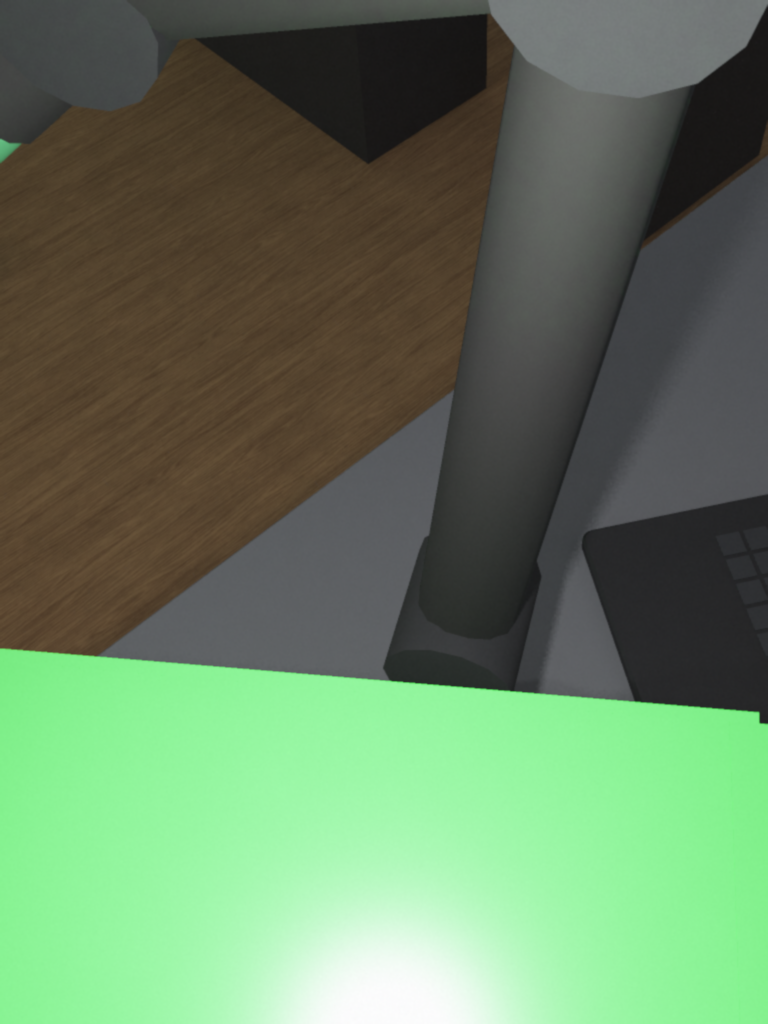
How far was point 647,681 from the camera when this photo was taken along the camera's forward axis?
765 mm

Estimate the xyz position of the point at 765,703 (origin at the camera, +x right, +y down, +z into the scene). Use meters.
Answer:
(0.235, 0.118, 0.752)

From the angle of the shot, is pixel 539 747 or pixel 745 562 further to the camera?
pixel 745 562

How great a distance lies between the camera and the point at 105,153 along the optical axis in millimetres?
2384

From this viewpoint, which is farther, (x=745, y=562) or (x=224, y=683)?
(x=745, y=562)

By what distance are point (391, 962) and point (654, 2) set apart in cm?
23.4

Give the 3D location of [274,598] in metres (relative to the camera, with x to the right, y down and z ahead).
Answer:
(-0.074, 0.059, 0.828)

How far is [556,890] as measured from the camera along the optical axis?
0.309 meters

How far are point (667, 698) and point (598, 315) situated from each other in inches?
16.85

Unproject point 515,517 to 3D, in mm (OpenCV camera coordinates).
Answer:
(52, 2, 481)

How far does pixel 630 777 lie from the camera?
324mm

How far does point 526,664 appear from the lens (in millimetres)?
789

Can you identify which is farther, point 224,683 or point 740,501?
point 740,501

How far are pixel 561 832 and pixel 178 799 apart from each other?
0.102m

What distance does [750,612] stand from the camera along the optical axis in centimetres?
78.6

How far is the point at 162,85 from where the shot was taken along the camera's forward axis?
2489 millimetres

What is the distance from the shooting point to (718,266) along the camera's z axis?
3.186 feet

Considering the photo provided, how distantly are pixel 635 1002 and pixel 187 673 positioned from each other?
0.485 feet

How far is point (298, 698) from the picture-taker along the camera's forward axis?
343 mm

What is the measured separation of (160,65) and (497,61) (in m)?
2.210

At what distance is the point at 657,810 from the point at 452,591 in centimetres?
23.0
